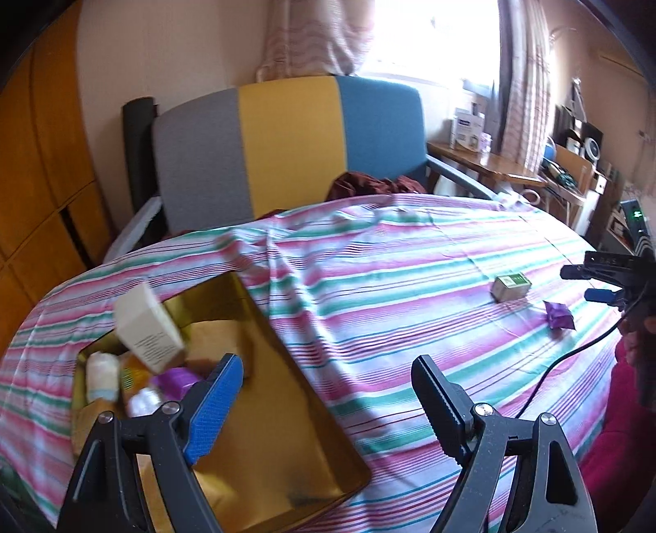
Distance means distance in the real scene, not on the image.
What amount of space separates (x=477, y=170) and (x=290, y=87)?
0.839 m

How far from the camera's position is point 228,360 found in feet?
0.342

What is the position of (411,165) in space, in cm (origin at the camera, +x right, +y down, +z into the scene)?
(36.2, -51.6, 94.2)

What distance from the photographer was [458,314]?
0.306 metres

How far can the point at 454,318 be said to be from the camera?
0.987 feet

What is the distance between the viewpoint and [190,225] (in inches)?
35.28

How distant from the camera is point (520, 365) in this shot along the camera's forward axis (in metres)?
0.234

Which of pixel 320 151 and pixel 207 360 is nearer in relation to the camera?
pixel 207 360

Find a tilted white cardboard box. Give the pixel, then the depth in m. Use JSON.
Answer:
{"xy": [148, 328], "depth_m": 0.206}

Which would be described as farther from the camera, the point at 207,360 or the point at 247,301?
the point at 247,301

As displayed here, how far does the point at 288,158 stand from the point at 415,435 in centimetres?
92.3

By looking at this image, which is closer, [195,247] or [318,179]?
[195,247]

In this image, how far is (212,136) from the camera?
2.450ft

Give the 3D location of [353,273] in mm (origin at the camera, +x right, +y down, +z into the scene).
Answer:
(39, -20, 369)

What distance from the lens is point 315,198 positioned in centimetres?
94.3

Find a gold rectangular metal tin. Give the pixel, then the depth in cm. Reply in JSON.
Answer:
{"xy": [287, 414], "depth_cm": 22.0}

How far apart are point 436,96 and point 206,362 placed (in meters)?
1.573

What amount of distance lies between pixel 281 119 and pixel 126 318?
86.8 cm

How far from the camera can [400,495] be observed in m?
0.152
